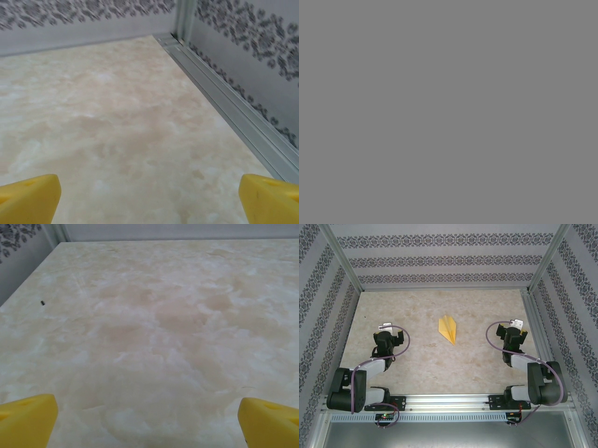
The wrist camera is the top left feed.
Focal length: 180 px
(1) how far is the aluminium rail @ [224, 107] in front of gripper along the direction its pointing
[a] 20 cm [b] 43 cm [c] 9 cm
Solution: [a] 20 cm
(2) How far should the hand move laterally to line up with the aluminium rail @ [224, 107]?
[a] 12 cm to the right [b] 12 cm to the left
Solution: [a] 12 cm to the right
